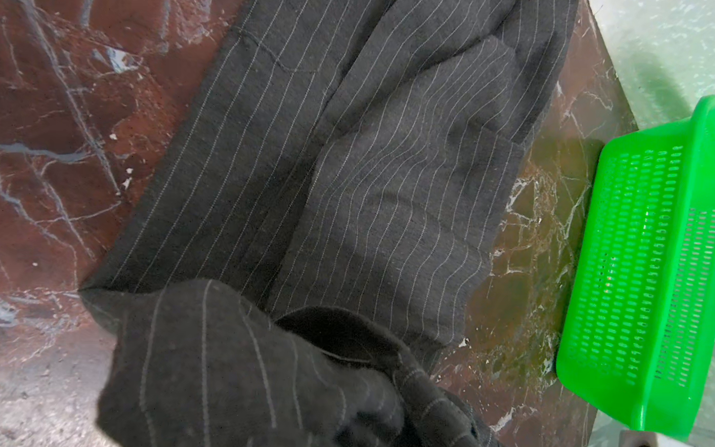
[INFO] farthest of the point at (681, 362) and the point at (174, 2): The point at (681, 362)
[INFO] the point at (275, 84) z-depth: 19 cm
[INFO] the point at (372, 200) depth (from camera): 23 cm
[INFO] the point at (207, 189) to the point at (372, 200) dist: 10 cm
[INFO] the point at (612, 224) range from camera: 44 cm
[INFO] the point at (207, 189) z-depth: 17 cm
[INFO] lens-to-point at (606, 316) distance: 42 cm
